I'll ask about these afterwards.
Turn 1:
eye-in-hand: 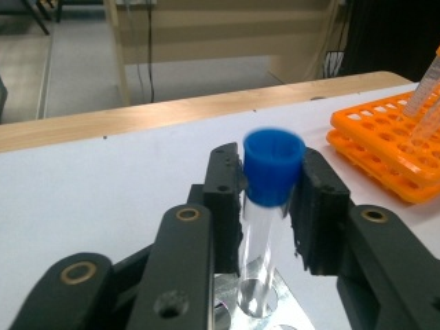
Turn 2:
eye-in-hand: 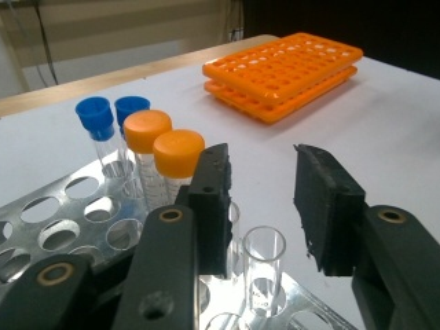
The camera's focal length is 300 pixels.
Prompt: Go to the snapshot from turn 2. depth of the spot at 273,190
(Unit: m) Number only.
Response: 0.28

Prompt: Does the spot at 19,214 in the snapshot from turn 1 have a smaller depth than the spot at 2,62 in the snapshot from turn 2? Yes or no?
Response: yes

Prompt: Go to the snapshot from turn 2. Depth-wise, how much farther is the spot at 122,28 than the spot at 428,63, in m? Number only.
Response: 0.56

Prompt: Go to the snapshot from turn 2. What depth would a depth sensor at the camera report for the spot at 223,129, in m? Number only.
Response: 0.37

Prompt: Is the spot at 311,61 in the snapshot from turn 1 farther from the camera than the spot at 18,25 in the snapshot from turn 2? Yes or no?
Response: yes

